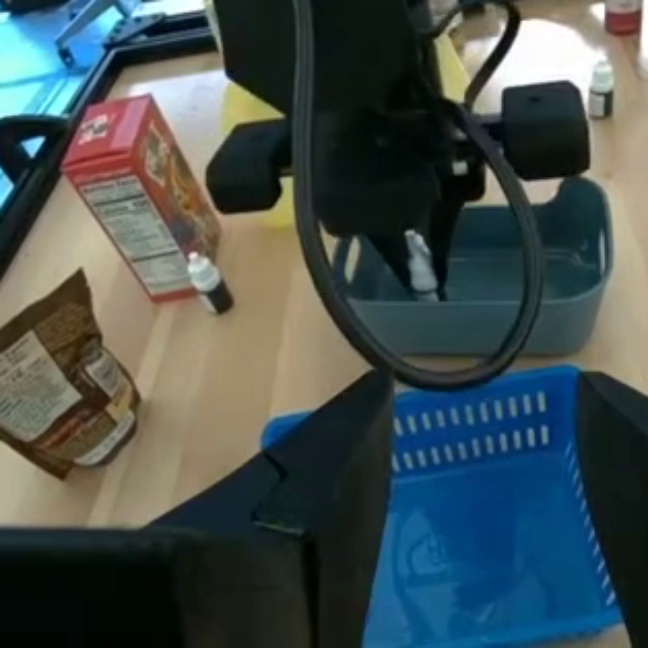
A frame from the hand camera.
Would the brown packet near (36,382) have to move rightward in the image to sit directly above or below the small bottle near (205,277)?
yes
To drag the brown packet near (36,382) toward the centre of the photo, which way should it be pulled, right or left?
right
Want the blue tray near (490,576) farther from the image centre? Push it from which side, right or left?
left
If a printed copy of the photo were rotated by 180 degrees once, where would the blue tray near (490,576) be, right or left?
left
